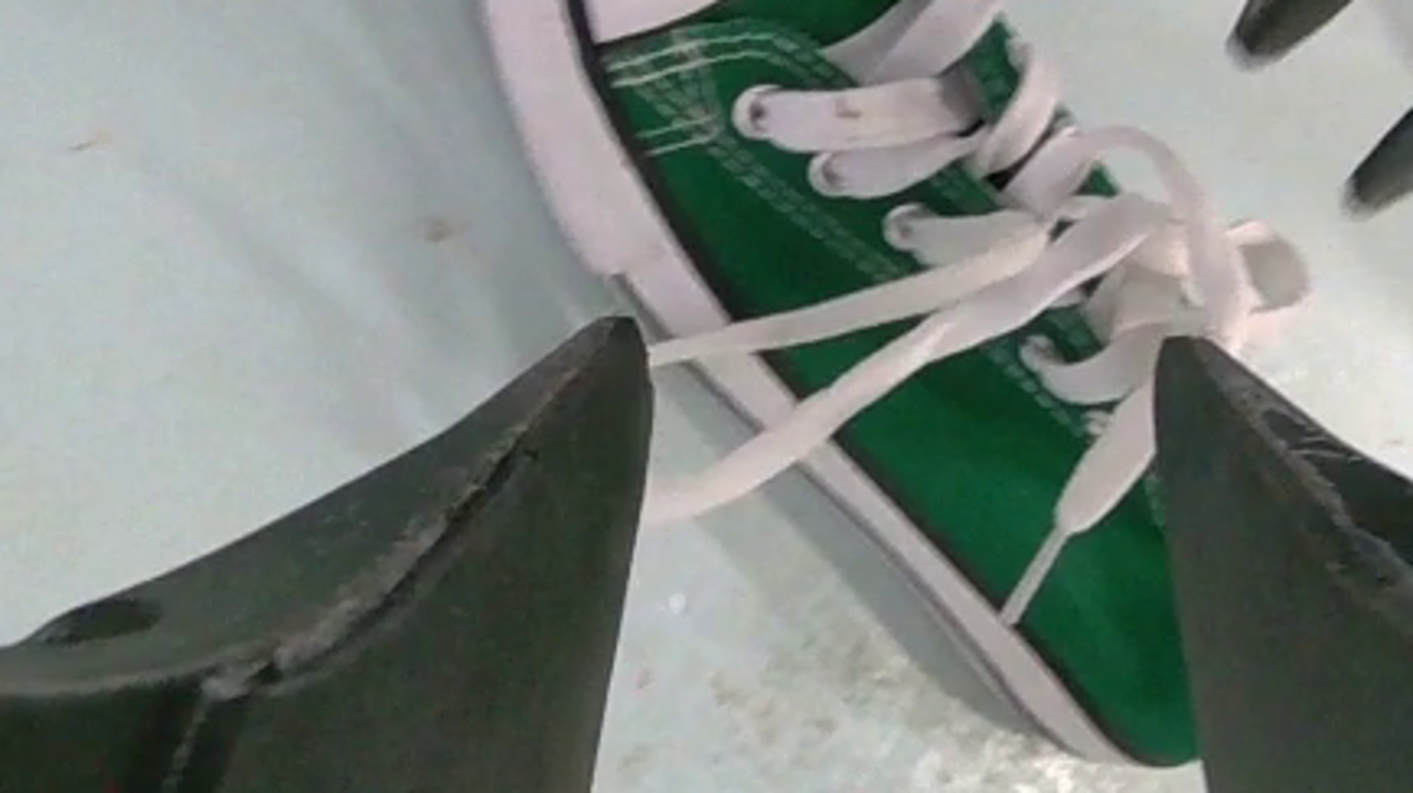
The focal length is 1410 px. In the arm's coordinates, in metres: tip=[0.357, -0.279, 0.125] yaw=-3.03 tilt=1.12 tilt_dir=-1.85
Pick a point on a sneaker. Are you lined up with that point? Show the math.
Sneaker: pixel (814, 158)
Spot straight below the gripper: (476, 352)
Gap right in the picture ≈ 0.044 m
Gap up in the picture ≈ 0.033 m
Picture right, in the arm's axes = (cos(yaw), sin(yaw)) = (cos(-3.03), sin(-3.03)) = (-0.994, -0.111)
Picture up, in the arm's axes = (-sin(yaw), cos(yaw)) = (0.111, -0.994)
Move = gap right * picture right + gap up * picture up = 0.044 * (-0.994, -0.111) + 0.033 * (0.111, -0.994) = (-0.040, -0.038) m
New position = tip + move = (0.357, -0.279) + (-0.040, -0.038) = (0.317, -0.317) m
Length of the move = sqrt((-0.040)^2 + (-0.038)^2) = 0.055 m
Lined up (within 0.02 m)? 0.055 >= 0.02, so no
